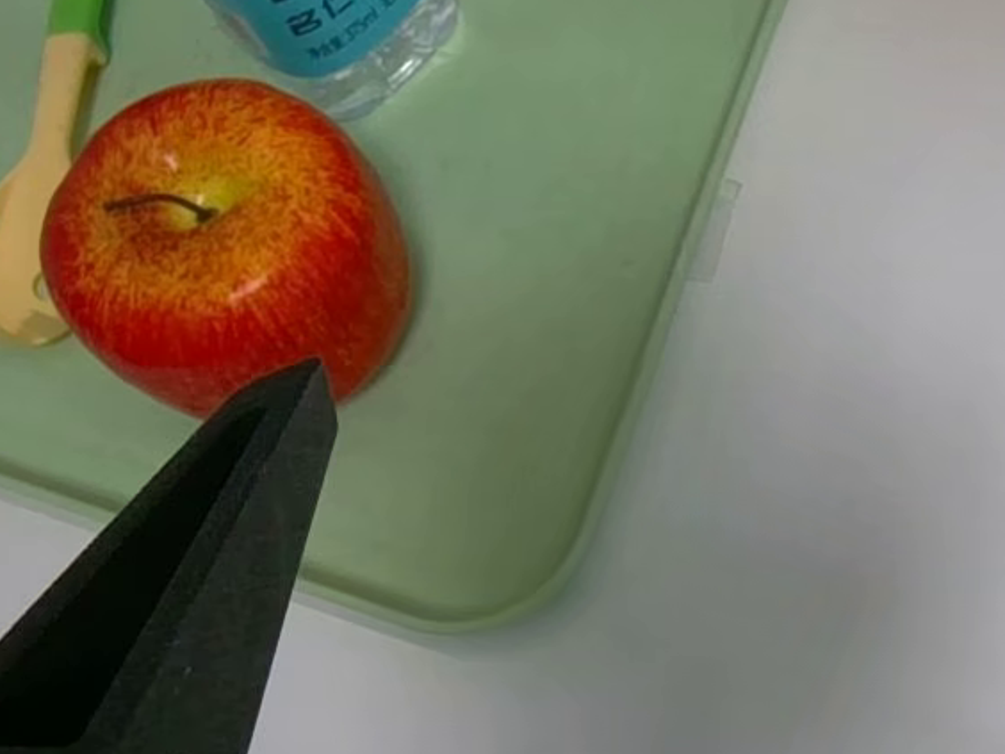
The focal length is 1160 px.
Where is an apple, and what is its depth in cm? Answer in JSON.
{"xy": [225, 264], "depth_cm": 24.5}
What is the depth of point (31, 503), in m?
0.31
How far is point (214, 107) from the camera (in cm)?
25.8
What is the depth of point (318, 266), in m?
0.25
